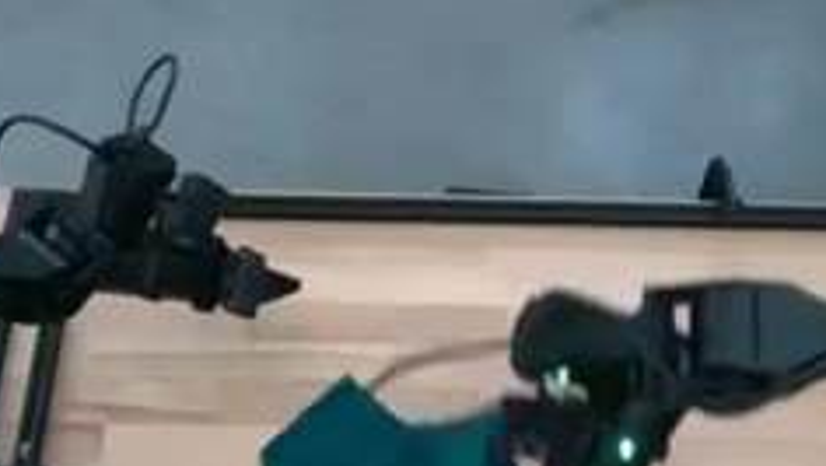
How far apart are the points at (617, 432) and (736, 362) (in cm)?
11.0
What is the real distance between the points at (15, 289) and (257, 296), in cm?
19.1
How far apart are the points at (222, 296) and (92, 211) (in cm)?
12.4
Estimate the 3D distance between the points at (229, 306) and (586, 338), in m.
0.357
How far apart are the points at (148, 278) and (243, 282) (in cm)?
8.8
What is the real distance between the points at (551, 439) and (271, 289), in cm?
37.7
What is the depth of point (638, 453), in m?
0.759
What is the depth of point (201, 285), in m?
0.975
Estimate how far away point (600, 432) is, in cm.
76.3
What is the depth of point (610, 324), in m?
0.702
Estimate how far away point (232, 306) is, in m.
0.928
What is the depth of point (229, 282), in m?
0.935
